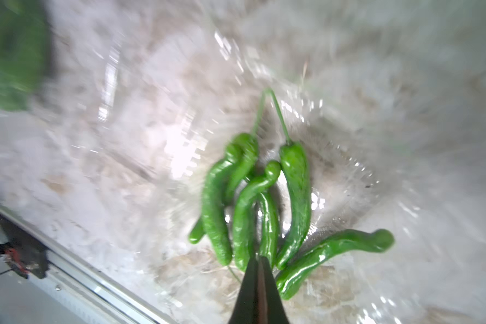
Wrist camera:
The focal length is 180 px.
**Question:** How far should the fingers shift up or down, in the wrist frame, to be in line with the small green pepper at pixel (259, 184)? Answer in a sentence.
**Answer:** To bring the jaws onto the small green pepper at pixel (259, 184) vertically in the wrist view, the gripper should travel 0.7 inches up.

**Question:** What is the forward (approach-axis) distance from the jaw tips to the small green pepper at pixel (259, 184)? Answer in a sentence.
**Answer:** The gripper's remaining advance to be level with the small green pepper at pixel (259, 184) is 1.7 inches.

